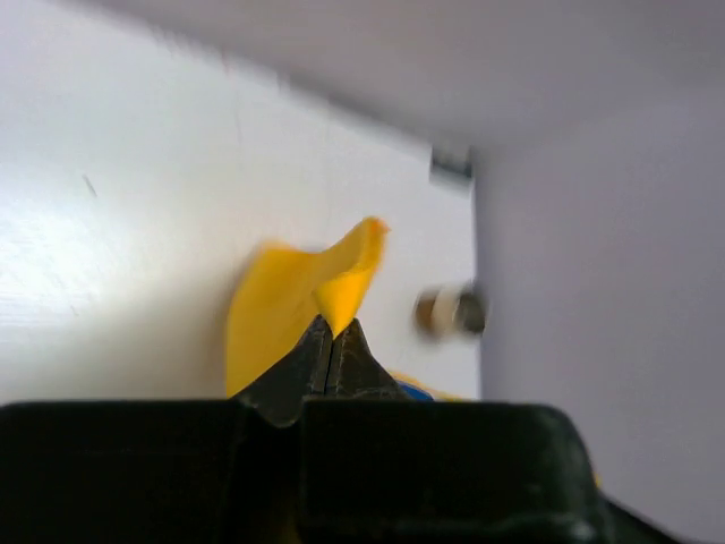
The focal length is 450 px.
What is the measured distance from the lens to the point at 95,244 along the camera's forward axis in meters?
0.40

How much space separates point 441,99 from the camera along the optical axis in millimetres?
603

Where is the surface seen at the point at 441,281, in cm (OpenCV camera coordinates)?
(13.9, 0.9, 71.1)

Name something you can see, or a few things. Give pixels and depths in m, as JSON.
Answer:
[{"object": "small round cup", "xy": [451, 312], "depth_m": 0.608}]

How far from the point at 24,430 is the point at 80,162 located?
0.45 metres

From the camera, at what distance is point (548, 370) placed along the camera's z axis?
2.299 ft

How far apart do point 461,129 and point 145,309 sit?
0.52 meters

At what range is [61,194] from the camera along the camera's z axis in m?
0.39

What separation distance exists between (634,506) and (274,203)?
62.7 cm

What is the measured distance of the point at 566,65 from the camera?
0.53 metres

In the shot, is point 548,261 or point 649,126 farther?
point 548,261

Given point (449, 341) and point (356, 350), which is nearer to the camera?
point (356, 350)

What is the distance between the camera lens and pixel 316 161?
1.888ft

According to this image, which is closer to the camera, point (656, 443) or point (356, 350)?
point (356, 350)

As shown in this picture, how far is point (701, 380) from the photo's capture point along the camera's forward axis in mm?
556

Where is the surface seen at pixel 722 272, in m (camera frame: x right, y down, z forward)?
(0.458, -0.005, 0.547)

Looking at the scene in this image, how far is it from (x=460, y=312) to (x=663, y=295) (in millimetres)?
272

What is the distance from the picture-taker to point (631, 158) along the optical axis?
2.075 feet
